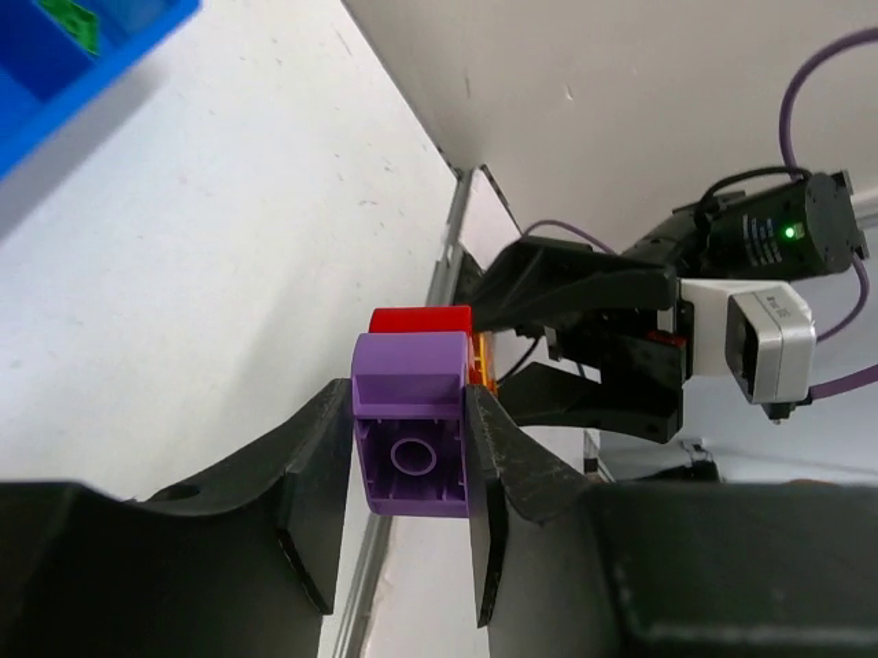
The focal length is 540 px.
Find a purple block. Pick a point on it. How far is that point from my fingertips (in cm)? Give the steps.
Where the fingertips would meet: pixel (409, 395), depth: about 14.9 cm
Purple block: pixel (409, 376), depth: about 14.4 cm
Forward = object depth - fingertip depth = 14.4 - 14.9 = -0.5 cm
Right of the fingertips: about 0.0 cm
Down from the fingertips: about -0.6 cm
Total distance = sqrt(forward^2 + right^2 + down^2) = sqrt((-0.5)^2 + 0.0^2 + (-0.6)^2) = 0.8 cm
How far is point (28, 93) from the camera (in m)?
0.32
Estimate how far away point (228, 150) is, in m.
0.45
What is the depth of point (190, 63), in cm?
43.9
